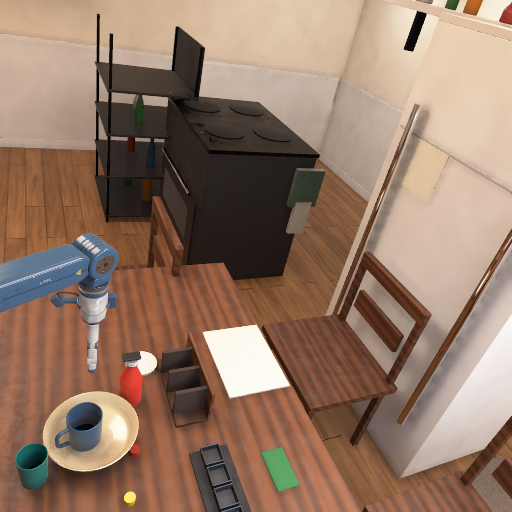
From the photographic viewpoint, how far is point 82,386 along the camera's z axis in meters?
1.362

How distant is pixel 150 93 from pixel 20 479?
2549 millimetres

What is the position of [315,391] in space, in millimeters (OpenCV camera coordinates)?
(252, 574, 1898)

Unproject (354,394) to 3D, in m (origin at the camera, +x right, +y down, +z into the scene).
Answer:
(0.424, 0.596, 1.928)

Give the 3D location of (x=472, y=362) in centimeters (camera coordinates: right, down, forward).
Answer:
(84.1, 41.3, 174.1)

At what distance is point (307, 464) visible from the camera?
1.299m

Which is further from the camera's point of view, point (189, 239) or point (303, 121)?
point (303, 121)

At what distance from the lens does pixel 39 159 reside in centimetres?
411.2

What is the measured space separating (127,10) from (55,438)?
153.25 inches

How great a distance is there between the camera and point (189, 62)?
328.4 cm

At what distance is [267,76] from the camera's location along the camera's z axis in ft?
15.609

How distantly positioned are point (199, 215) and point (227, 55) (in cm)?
246.3

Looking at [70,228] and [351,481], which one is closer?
[351,481]

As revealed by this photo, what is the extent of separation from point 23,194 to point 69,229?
62.0 cm

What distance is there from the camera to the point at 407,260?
2.022 m

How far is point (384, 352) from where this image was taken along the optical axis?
7.214 ft

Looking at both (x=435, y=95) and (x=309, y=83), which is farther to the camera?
(x=309, y=83)

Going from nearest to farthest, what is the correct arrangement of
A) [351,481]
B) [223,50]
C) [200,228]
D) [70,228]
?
1. [351,481]
2. [200,228]
3. [70,228]
4. [223,50]

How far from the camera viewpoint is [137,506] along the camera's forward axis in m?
1.111

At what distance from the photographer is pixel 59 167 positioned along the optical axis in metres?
4.063

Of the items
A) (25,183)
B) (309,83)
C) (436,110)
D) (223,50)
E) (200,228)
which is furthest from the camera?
(309,83)

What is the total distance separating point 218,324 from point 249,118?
6.243 ft

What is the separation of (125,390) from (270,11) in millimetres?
4218
